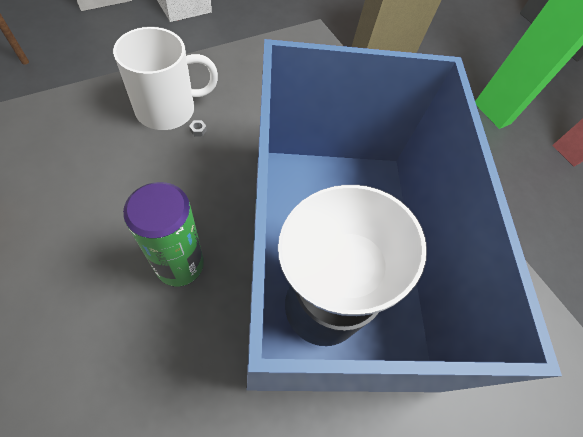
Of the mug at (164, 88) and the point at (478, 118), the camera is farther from the mug at (164, 88).
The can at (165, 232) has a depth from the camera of 29.9 cm.
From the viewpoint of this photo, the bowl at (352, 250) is 35.4 cm away.
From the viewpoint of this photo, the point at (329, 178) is 50.0 cm away.
